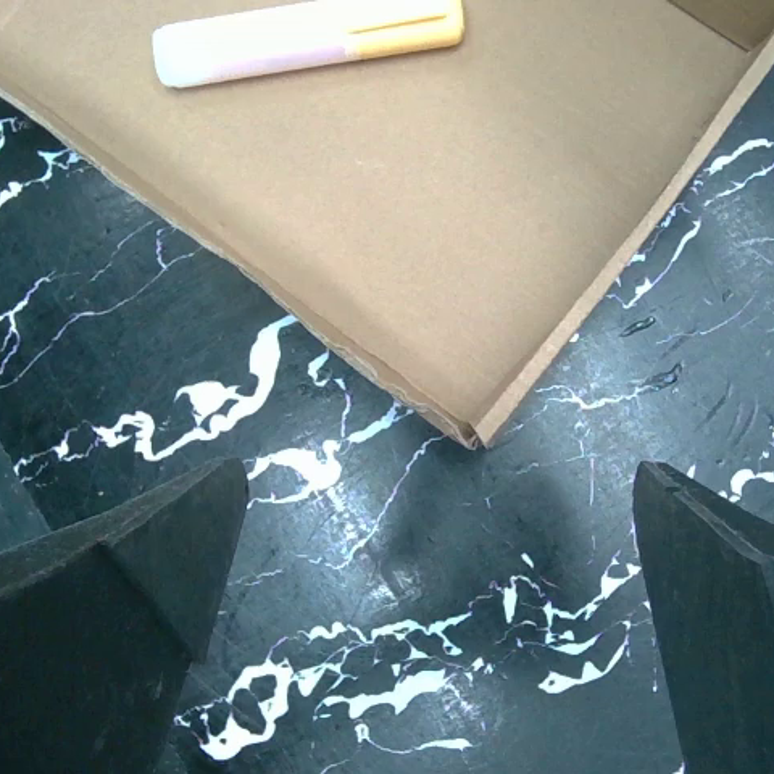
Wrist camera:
Seen from the wrist camera, is moving the brown corrugated cardboard box located at column 432, row 189 toward the pink highlighter located at column 257, row 39 a move to the right or to the left?
(a) right
(b) left
b
Which way in the image, up or down, should the robot move the brown corrugated cardboard box located at column 432, row 189 to put it at the pink highlighter located at column 257, row 39?
(a) up
(b) down
a
